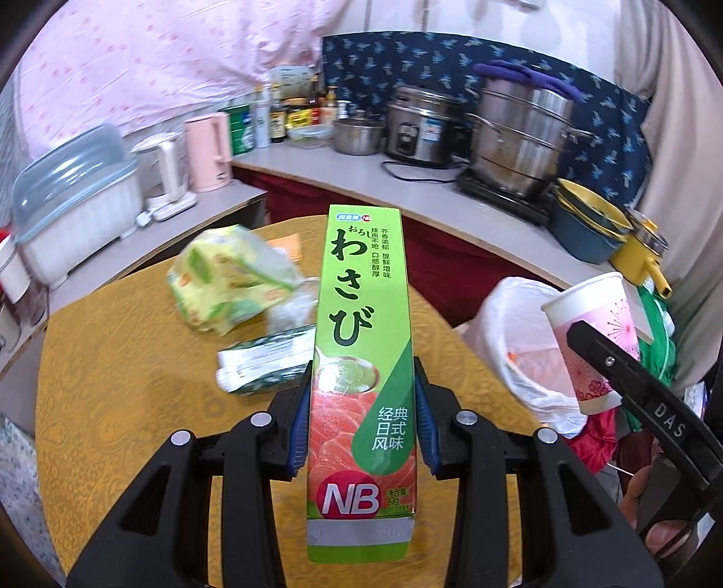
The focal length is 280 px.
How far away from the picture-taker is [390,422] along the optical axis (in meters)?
0.093

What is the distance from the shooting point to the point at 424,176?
2.468 feet

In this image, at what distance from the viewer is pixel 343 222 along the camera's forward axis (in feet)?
0.455

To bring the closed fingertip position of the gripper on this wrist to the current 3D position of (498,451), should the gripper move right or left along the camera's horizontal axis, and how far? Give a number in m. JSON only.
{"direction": "right", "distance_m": 0.037}

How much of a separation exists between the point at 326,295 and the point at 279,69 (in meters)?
1.265

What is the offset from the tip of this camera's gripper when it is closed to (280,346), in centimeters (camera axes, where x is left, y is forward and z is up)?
(8.2, 13.7, -1.8)

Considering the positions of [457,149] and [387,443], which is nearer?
[387,443]

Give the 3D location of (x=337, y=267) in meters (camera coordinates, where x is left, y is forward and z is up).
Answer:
(0.011, 0.124, 0.012)

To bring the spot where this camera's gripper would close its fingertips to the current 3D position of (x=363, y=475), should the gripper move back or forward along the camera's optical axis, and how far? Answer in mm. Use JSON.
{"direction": "back", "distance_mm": 47}

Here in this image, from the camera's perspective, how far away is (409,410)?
0.315 ft

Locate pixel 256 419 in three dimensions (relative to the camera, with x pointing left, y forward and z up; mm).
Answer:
(34, 78, -40)

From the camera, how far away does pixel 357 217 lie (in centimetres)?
14.1

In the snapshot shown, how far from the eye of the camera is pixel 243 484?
0.168ft

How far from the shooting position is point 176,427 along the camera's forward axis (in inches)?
9.17

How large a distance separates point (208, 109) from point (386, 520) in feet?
3.746

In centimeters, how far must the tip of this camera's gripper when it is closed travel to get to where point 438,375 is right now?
21.8

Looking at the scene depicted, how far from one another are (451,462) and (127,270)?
67.9cm

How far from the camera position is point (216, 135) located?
63.1 cm

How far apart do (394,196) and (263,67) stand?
89.1 cm

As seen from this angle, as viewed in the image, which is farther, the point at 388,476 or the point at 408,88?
the point at 408,88

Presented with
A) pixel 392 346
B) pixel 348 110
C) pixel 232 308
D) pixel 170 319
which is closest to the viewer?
pixel 392 346

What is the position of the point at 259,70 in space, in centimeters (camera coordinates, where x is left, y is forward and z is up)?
(42.4, 81.2, 91.6)

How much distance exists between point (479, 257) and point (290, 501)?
58.4 cm

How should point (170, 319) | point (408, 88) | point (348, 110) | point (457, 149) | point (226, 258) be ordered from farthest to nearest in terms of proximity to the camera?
point (348, 110) → point (457, 149) → point (408, 88) → point (170, 319) → point (226, 258)

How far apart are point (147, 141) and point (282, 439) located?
2.719 feet

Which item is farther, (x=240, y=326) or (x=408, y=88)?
(x=408, y=88)

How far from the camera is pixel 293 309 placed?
0.318 m
